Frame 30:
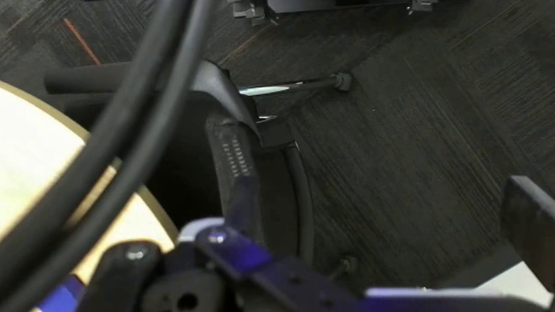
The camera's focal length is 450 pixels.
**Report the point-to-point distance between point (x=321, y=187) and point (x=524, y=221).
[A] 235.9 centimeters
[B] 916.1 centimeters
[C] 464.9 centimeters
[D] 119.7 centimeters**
[D] 119.7 centimeters

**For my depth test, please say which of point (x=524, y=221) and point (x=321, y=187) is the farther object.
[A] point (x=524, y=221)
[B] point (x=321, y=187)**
[B] point (x=321, y=187)

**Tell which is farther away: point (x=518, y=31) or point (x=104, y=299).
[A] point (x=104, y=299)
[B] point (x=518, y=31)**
[B] point (x=518, y=31)

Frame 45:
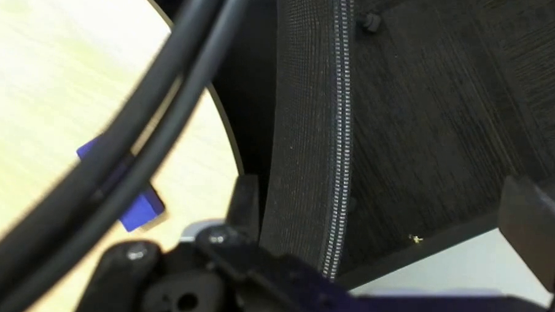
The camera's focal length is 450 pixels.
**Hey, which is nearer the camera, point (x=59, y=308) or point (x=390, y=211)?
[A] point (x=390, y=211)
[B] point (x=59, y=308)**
[B] point (x=59, y=308)

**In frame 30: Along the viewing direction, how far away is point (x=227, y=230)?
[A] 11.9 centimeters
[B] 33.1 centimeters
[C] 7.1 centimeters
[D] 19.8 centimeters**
[A] 11.9 centimeters

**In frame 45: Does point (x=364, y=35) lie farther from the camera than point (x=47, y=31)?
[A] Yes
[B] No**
[A] Yes

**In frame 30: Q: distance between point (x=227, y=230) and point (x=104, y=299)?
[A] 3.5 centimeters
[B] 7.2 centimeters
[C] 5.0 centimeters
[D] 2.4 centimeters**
[A] 3.5 centimeters

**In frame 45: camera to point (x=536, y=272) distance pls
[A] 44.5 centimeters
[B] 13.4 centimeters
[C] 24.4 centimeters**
[B] 13.4 centimeters

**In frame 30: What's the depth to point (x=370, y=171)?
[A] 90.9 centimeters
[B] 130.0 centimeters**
[B] 130.0 centimeters

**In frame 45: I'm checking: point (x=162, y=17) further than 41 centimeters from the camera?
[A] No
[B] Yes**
[B] Yes

